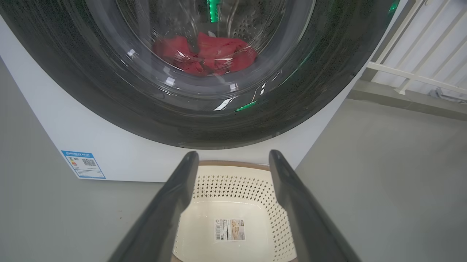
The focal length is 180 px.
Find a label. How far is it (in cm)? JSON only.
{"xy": [229, 227], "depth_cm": 49.3}
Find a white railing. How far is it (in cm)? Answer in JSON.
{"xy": [414, 64], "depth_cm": 123.4}
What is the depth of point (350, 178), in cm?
75.8
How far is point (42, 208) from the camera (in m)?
0.41
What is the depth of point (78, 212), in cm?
43.4
